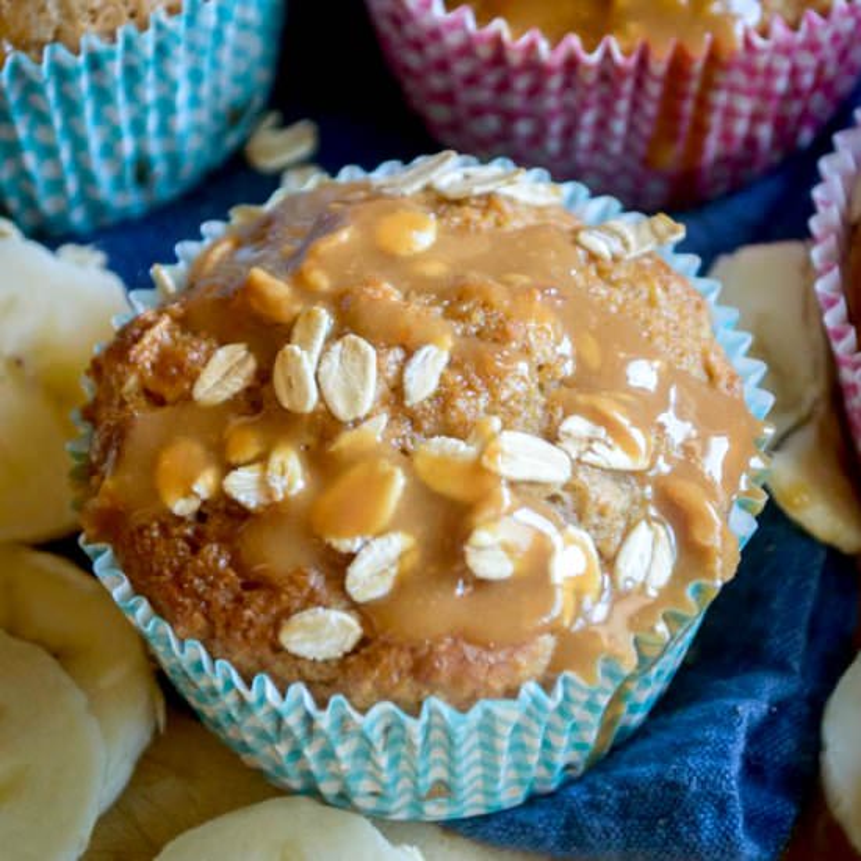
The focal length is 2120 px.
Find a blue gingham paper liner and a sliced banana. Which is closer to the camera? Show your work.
Blue gingham paper liner: at (439, 734), depth ≈ 19.6 cm
Sliced banana: at (780, 324), depth ≈ 24.4 cm
Compare the depths: 19.6 < 24.4
Answer: blue gingham paper liner
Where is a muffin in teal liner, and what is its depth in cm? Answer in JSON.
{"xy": [421, 478], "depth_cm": 19.5}
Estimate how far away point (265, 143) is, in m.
0.27
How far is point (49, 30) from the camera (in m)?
0.24
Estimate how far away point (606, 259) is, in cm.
21.5
